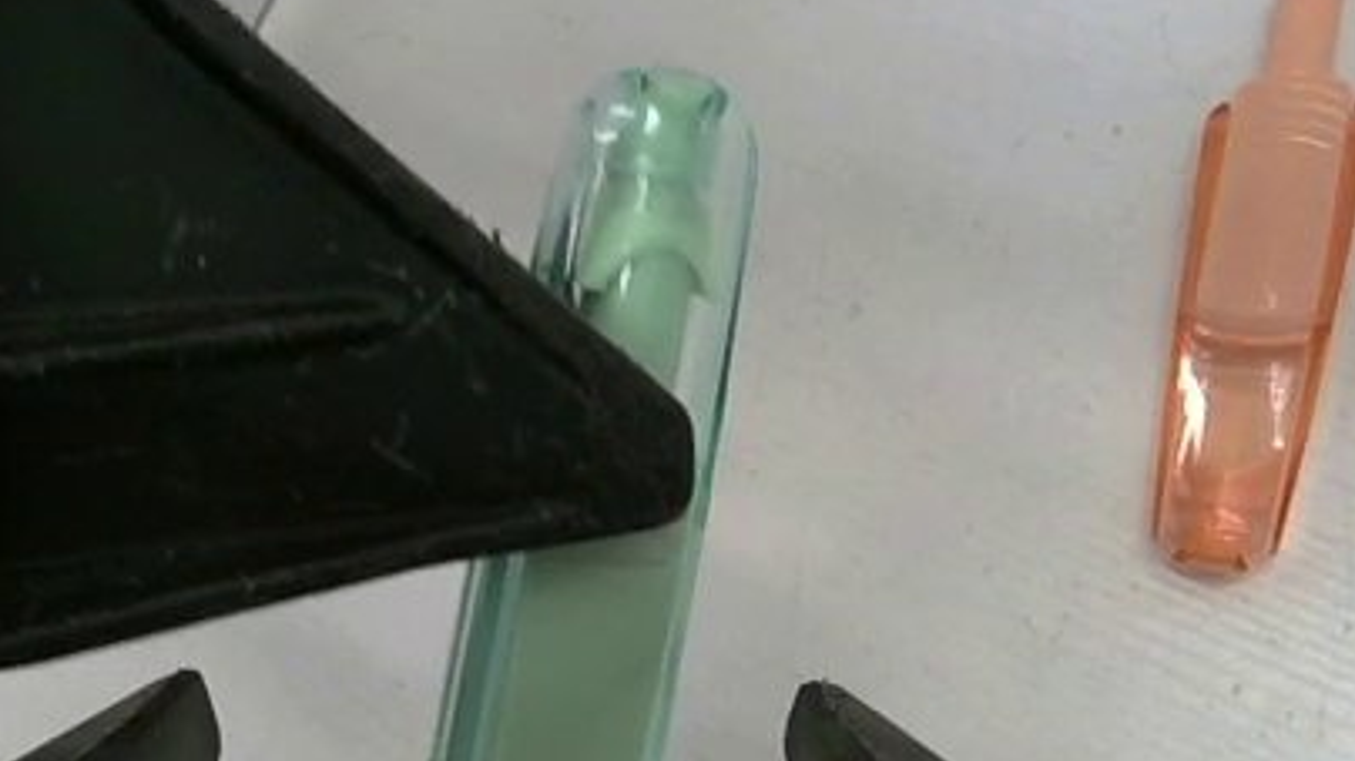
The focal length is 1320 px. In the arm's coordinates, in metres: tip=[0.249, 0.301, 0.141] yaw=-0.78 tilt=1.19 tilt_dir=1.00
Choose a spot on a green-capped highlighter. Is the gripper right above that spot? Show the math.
Green-capped highlighter: at (565, 665)
Going straight down, the gripper lands at: (499, 715)
Offset right in the image ~ 0.013 m
Offset up in the image ~ 0.004 m
Image right, in the arm's axes = (cos(yaw), sin(yaw)) = (cos(-0.78), sin(-0.78)) = (0.711, -0.703)
Image up, in the arm's axes = (-sin(yaw), cos(yaw)) = (0.703, 0.711)
Move = offset right * image right + offset up * image up = 0.013 * (0.711, -0.703) + 0.004 * (0.703, 0.711) = (0.012, -0.006) m
Goal = tip + move = (0.249, 0.301) + (0.012, -0.006) = (0.261, 0.295) m
Distance to move = sqrt(0.012**2 + (-0.006)**2) = 0.013 m
Lined up (within 0.02 m)? 0.013 < 0.02, so yes
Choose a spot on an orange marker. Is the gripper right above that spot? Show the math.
Orange marker: at (1279, 179)
Going straight down, the gripper lands at: (499, 715)
Offset right in the image ~ 0.092 m
Offset up in the image ~ 0.101 m
Image right, in the arm's axes = (cos(yaw), sin(yaw)) = (cos(-0.78), sin(-0.78)) = (0.711, -0.703)
Image up, in the arm's axes = (-sin(yaw), cos(yaw)) = (0.703, 0.711)
Move = offset right * image right + offset up * image up = 0.092 * (0.711, -0.703) + 0.101 * (0.703, 0.711) = (0.136, 0.007) m
Goal = tip + move = (0.249, 0.301) + (0.136, 0.007) = (0.385, 0.308) m
Distance to move = sqrt(0.136**2 + 0.007**2) = 0.136 m
Lined up (within 0.02 m)? 0.136 >= 0.02, so no
